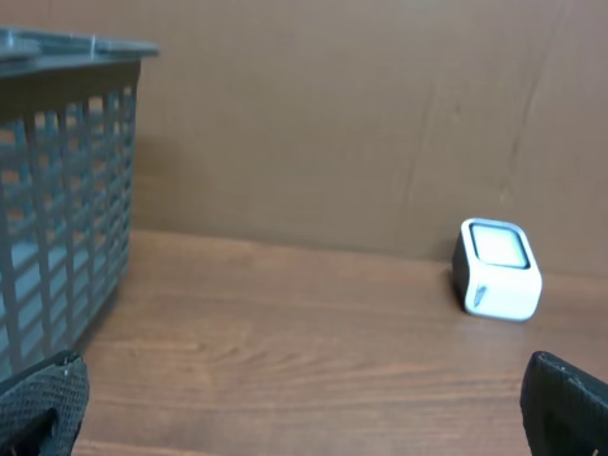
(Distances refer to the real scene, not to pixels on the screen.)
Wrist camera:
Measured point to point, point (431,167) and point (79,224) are 19 inches apart.
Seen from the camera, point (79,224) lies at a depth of 12 inches.
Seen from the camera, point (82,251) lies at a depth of 13 inches.
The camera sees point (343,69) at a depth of 23 inches.
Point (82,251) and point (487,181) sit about 22 inches from each other.
